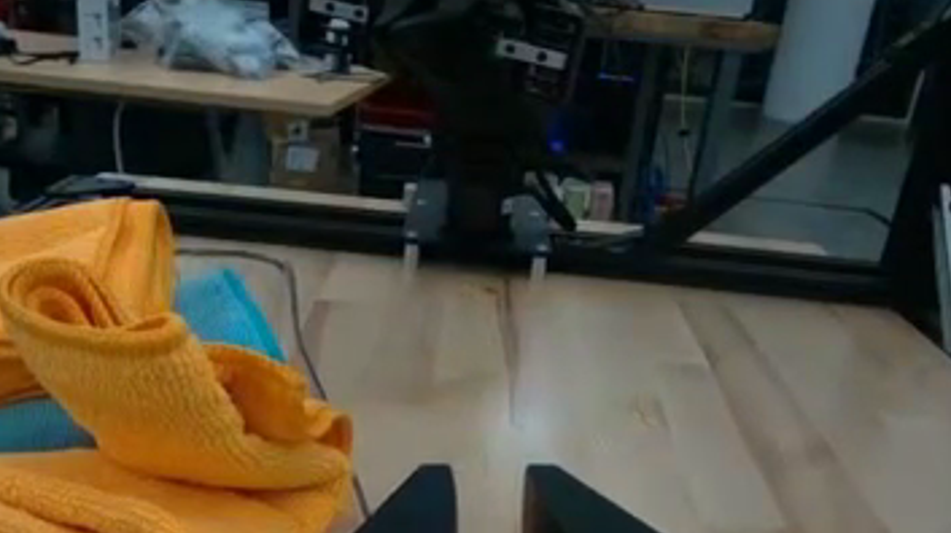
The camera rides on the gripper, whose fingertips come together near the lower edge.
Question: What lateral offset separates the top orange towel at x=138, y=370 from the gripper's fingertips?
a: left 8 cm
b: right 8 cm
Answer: a

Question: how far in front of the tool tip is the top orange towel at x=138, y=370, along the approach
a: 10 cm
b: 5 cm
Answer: a

